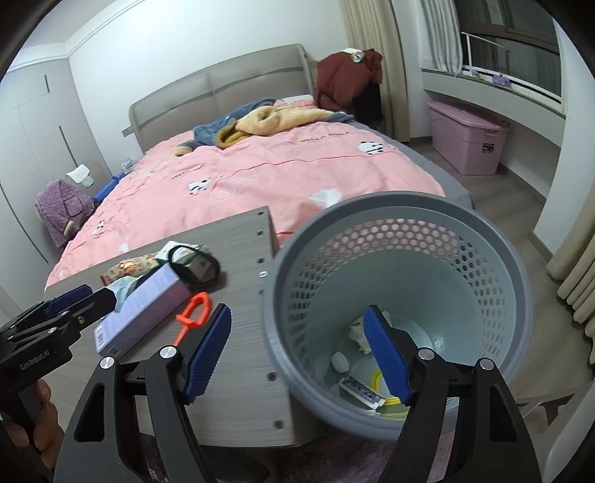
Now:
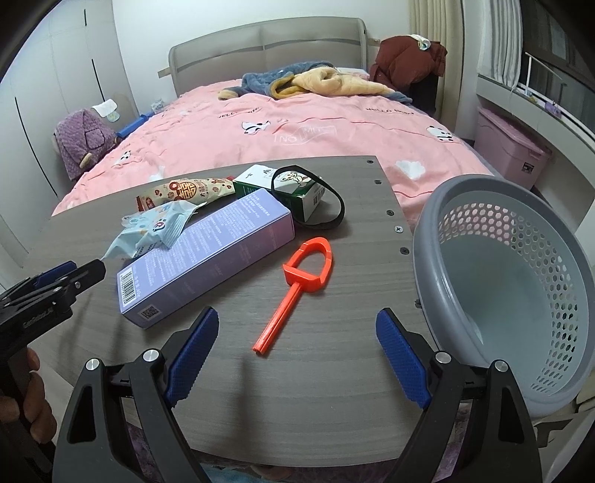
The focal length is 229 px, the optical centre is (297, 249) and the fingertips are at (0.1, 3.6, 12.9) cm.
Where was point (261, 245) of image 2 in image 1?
[168, 303]
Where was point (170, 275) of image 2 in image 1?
[119, 327]
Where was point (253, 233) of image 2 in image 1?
[159, 297]
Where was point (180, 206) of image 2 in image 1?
[125, 281]
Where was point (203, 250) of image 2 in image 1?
[134, 311]
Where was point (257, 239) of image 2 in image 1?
[163, 300]
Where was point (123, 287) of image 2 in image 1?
[98, 337]
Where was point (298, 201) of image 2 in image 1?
[187, 269]
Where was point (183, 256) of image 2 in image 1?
[125, 316]
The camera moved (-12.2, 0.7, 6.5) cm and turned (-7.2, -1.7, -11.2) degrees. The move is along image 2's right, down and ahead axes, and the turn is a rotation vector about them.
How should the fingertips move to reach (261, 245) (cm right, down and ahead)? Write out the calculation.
Same point in image 1: (168, 303)
Lens distortion: too large to triangulate
Depth ~ 17.3 cm
Right of the camera = (x - centre x) * depth / focal length = (261 - 297) * 17.3 / 229 = -2.7 cm
Down from the camera = (y - centre y) * depth / focal length = (245 - 249) * 17.3 / 229 = -0.3 cm
From the fingertips = (right, down, depth) - fingertips = (-2.7, -0.3, 17.3) - (0.1, 3.6, 12.9) = (-2.8, -3.9, 4.4) cm
Between the fingers? no
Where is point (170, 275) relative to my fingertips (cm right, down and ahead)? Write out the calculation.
Same point in image 1: (119, 327)
Lens distortion: too large to triangulate
Depth ~ 14.1 cm
Right of the camera ~ -8.9 cm
Down from the camera ~ 1.8 cm
From the fingertips = (right, down, depth) - fingertips = (-8.9, 1.8, 14.1) - (0.1, 3.6, 12.9) = (-9.0, -1.8, 1.2) cm
Between the fingers? no
